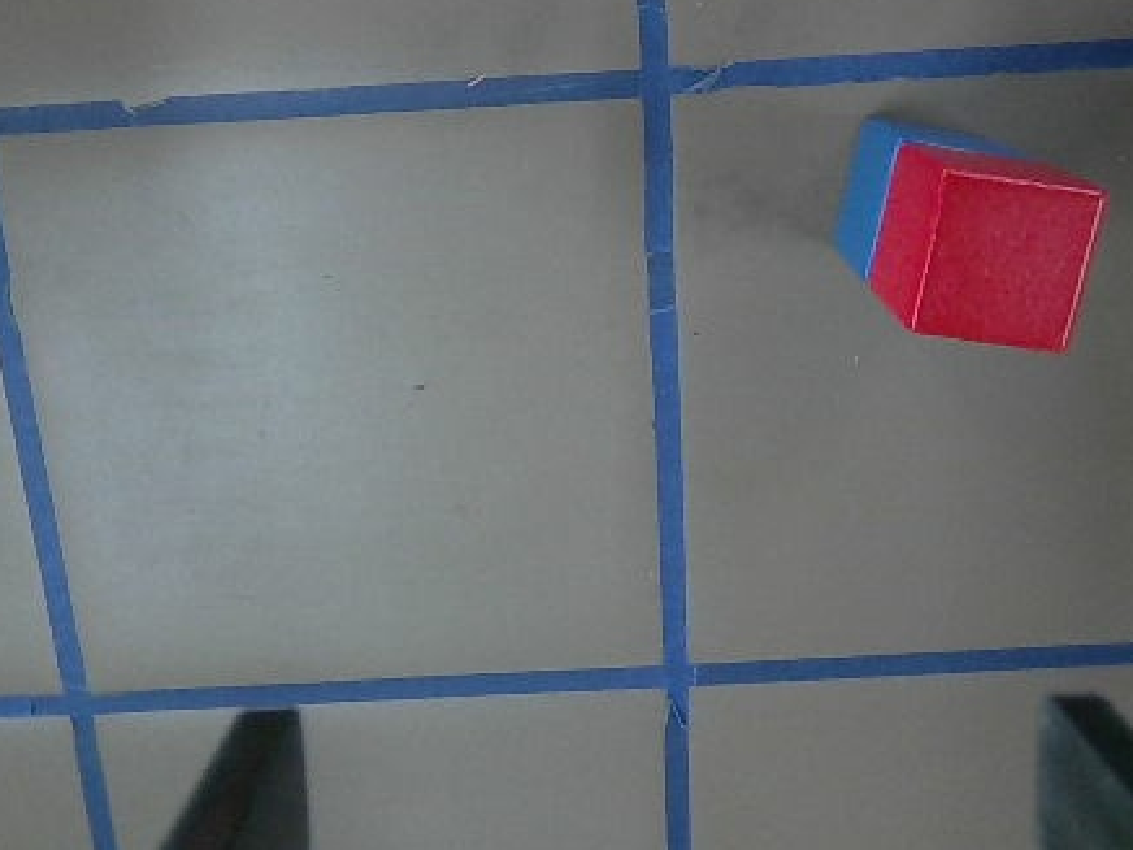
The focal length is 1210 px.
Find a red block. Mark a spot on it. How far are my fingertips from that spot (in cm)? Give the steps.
Where the fingertips would meet: at (663, 729), depth ≈ 16.0 cm
Red block: at (988, 235), depth ≈ 34.3 cm
Ahead = object depth - fingertip depth = 34.3 - 16.0 = 18.3 cm
Right of the fingertips ≈ 10.6 cm
Down from the fingertips ≈ -7.4 cm
Distance = √(ahead² + right² + down²) = √(18.3² + 10.6² + (-7.4)²) = 22.4 cm
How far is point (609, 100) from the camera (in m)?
0.429
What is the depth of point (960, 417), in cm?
46.0
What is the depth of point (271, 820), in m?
0.131
